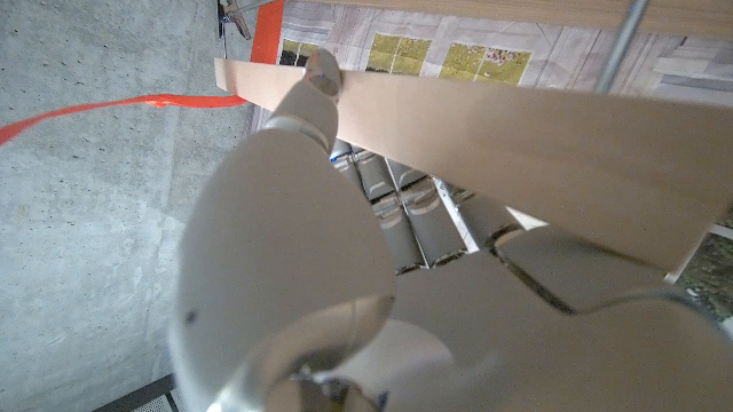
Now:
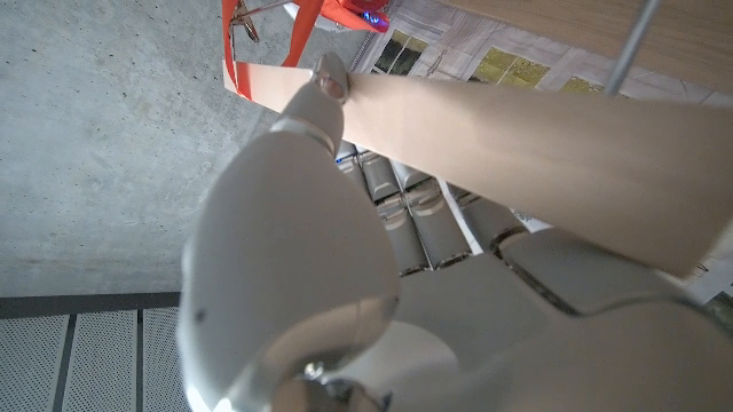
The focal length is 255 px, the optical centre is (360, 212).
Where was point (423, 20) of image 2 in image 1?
[307, 23]
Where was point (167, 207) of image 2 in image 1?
[98, 305]
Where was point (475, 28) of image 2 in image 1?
[356, 18]
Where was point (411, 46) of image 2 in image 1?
[304, 52]
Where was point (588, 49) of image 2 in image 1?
[456, 15]
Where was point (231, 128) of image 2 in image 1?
[143, 195]
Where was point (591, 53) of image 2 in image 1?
[460, 17]
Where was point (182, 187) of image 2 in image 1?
[108, 277]
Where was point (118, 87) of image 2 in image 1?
out of view
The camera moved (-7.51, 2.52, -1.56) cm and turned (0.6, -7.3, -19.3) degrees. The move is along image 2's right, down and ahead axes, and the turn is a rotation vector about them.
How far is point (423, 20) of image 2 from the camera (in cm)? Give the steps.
Match in image 1: (307, 23)
Lens distortion: small, but non-square pixels can throw off triangulation
Estimated depth ≈ 77.2 cm
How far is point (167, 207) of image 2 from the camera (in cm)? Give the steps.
Match in image 1: (98, 305)
Lens distortion: small, but non-square pixels can throw off triangulation
Estimated depth ≈ 100.9 cm
